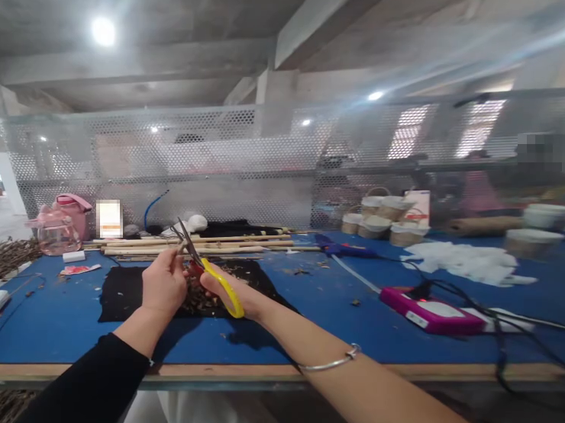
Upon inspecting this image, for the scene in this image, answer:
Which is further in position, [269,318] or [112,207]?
[112,207]

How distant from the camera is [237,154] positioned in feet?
2.597

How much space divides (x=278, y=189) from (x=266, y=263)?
421 millimetres

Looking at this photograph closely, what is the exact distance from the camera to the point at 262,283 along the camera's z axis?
50.7cm

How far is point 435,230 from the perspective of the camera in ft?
3.756

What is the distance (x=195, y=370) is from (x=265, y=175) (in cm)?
71.3

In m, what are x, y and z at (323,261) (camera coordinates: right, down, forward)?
(0.088, 0.159, 0.671)

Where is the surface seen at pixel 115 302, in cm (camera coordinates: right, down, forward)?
(-26.6, 21.4, 33.4)

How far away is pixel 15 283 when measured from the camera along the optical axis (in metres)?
0.305

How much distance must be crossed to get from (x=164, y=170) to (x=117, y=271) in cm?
44.3

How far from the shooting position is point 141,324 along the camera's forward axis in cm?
24.2

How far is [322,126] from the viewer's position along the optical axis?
7.690 meters

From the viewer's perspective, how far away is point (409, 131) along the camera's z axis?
9.959 metres

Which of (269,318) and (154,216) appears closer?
(269,318)

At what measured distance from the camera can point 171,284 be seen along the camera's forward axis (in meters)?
0.294

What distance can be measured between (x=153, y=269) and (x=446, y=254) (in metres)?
0.669

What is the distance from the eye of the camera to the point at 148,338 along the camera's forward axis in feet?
0.768

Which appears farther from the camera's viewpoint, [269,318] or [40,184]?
[40,184]

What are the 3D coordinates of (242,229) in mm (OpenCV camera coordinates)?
(-111, 74, 783)

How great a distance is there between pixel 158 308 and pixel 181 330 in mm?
78

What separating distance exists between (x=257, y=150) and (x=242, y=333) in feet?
2.230
